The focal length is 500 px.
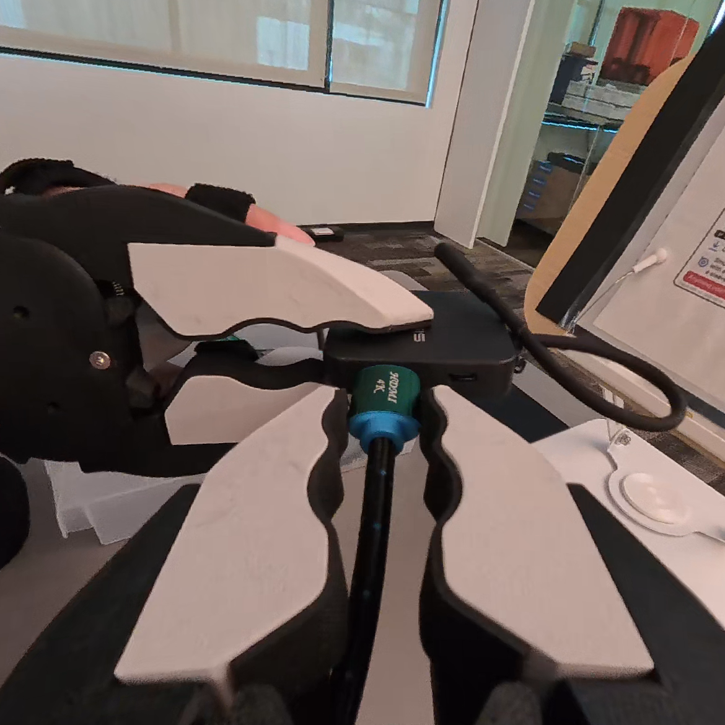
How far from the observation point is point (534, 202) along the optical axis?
145.95 inches

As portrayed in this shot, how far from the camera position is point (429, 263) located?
3154 millimetres

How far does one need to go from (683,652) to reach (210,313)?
0.139 m

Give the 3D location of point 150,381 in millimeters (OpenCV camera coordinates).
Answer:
(-70, 8, 172)

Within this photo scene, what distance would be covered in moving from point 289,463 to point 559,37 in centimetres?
376.1

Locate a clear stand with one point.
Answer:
(89, 503)

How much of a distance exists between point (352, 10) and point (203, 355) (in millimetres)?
3296

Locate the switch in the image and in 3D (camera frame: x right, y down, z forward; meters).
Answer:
[448,344], at (0.027, -0.004, 0.158)

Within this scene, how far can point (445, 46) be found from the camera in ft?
10.492

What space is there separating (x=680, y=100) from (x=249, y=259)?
1.257 ft

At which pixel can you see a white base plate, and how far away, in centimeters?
(699, 557), 39.2 centimeters

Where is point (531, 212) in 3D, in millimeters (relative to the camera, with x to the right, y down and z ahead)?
(1242, -1055, 3739)

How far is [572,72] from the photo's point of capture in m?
3.291

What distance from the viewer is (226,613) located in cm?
6.8

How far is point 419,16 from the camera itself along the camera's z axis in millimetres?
3111

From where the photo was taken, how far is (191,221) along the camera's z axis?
0.147 meters

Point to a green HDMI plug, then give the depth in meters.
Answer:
(380,386), 0.143 meters

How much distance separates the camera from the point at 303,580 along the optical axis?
72mm
